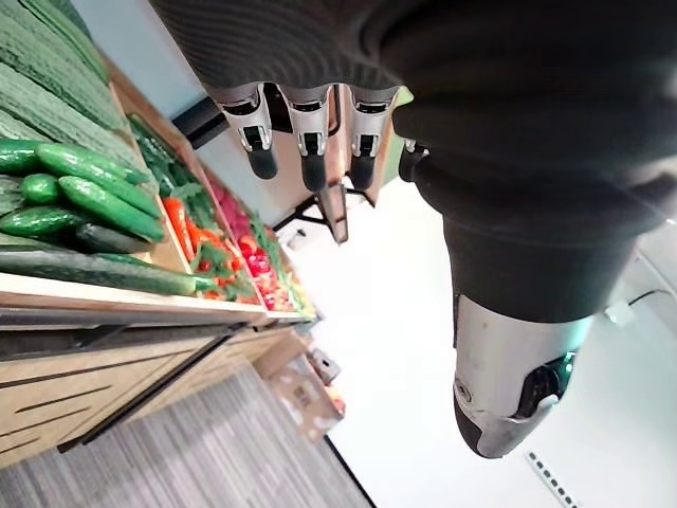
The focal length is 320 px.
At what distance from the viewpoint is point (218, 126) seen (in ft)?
4.163

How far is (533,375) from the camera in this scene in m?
0.084

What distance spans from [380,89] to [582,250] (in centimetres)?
7.4

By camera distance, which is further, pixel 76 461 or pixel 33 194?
pixel 76 461

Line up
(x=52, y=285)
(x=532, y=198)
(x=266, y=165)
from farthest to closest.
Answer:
1. (x=52, y=285)
2. (x=266, y=165)
3. (x=532, y=198)

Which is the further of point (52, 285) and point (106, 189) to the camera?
point (106, 189)

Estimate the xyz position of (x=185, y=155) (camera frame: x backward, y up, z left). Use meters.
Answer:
(-0.953, 0.322, 0.482)

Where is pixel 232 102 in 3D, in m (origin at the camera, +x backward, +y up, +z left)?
(-0.114, 0.057, 0.041)

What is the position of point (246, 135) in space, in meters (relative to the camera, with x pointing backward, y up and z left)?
(-0.152, 0.060, 0.048)

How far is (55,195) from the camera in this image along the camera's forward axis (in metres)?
0.306

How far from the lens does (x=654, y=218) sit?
58 mm

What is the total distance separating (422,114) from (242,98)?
0.251ft

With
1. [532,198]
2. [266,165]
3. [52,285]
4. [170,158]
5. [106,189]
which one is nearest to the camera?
[532,198]

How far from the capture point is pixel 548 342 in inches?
3.10

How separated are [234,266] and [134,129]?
372mm

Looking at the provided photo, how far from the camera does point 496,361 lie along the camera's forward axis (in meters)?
0.087

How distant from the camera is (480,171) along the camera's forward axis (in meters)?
0.064

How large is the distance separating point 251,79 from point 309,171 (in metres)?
0.113

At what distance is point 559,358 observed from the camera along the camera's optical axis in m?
0.081

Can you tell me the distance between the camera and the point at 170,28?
7.6 centimetres

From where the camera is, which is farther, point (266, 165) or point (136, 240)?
point (136, 240)

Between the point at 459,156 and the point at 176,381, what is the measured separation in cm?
120.9

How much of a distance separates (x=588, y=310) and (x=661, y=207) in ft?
0.087
